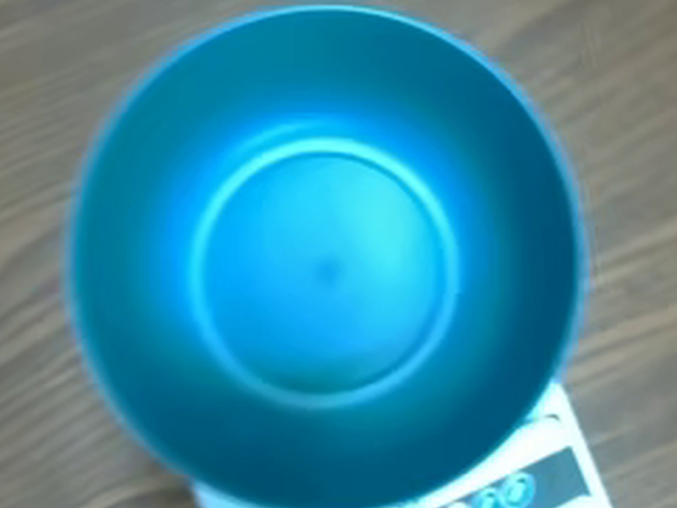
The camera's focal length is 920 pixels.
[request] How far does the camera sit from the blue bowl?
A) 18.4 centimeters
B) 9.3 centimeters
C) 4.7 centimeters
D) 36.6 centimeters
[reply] D) 36.6 centimeters
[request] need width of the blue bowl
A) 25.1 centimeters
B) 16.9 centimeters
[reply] B) 16.9 centimeters
